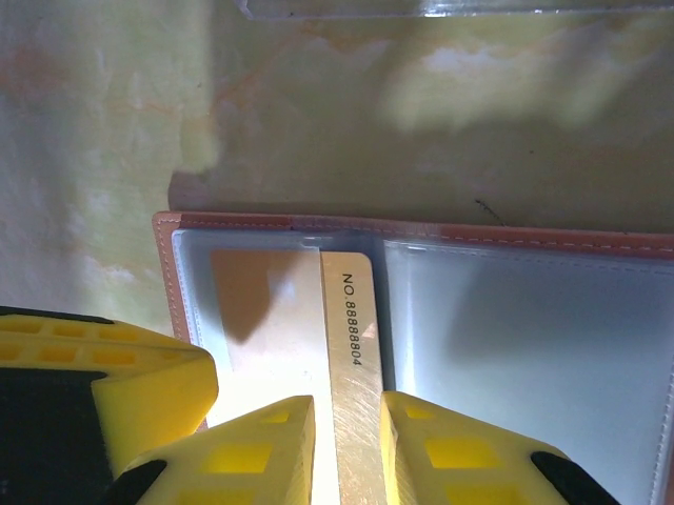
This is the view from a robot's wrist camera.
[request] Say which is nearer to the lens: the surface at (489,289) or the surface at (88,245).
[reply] the surface at (489,289)
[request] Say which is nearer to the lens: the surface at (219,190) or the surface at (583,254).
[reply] the surface at (583,254)
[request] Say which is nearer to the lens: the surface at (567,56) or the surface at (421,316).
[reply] the surface at (567,56)
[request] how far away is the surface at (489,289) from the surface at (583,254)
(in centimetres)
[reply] 1.9 cm
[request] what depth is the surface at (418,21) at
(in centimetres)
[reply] 8.7 cm
